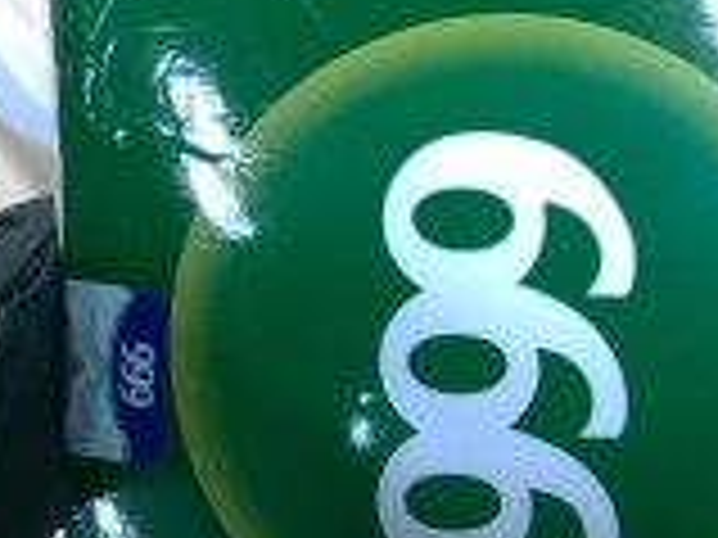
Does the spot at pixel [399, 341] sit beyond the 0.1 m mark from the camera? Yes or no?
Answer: no
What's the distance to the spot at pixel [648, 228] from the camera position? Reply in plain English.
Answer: Along the camera's viewing axis, the spot at pixel [648, 228] is 0.08 m out.
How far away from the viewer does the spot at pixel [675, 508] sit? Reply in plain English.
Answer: The depth of the spot at pixel [675, 508] is 0.08 m.
